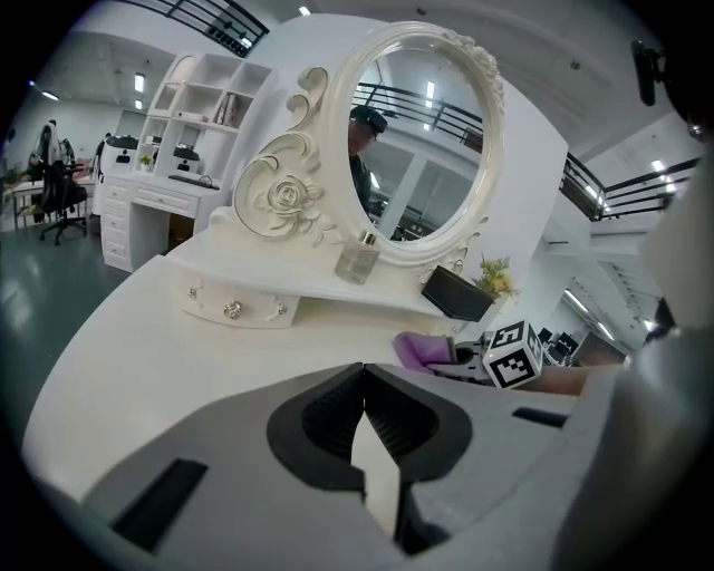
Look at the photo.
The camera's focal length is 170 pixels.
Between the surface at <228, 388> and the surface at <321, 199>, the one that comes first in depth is the surface at <228, 388>.
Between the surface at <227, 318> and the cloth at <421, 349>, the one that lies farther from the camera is the cloth at <421, 349>.
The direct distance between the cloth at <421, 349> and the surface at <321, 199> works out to 34 cm.
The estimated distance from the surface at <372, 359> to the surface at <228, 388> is 22 cm.
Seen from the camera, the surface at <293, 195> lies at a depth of 25 cm.
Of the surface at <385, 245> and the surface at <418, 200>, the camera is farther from the surface at <418, 200>.
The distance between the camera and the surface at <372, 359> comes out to 29 cm.
